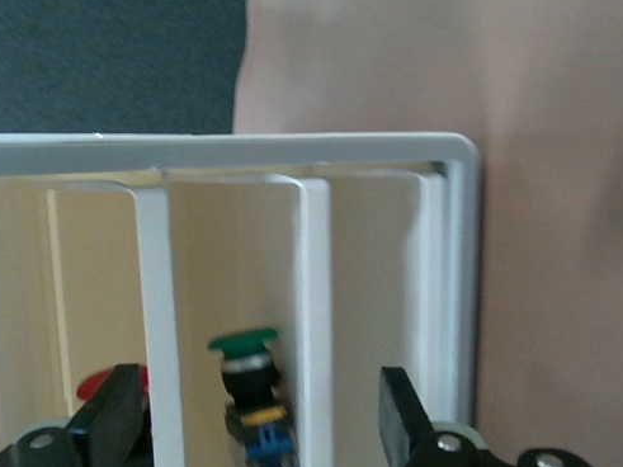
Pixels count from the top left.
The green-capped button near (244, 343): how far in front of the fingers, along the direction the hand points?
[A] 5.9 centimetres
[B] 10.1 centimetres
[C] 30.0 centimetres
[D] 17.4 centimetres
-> [B] 10.1 centimetres
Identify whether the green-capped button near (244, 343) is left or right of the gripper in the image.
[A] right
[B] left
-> [B] left
